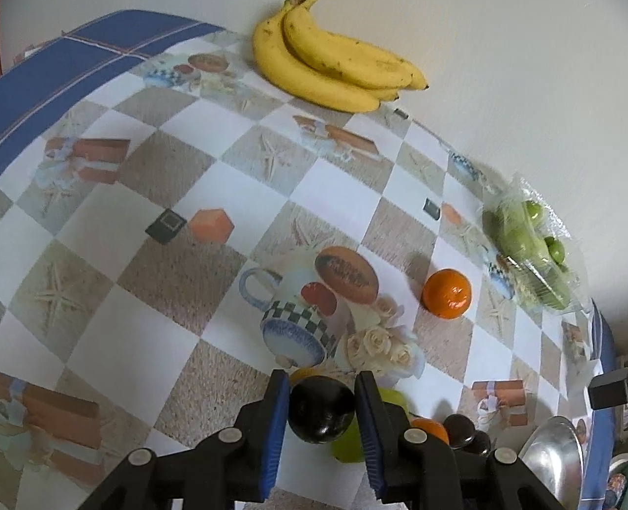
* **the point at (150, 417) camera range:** 0.133 m
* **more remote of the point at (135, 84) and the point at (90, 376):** the point at (135, 84)
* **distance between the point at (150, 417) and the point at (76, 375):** 0.053 m
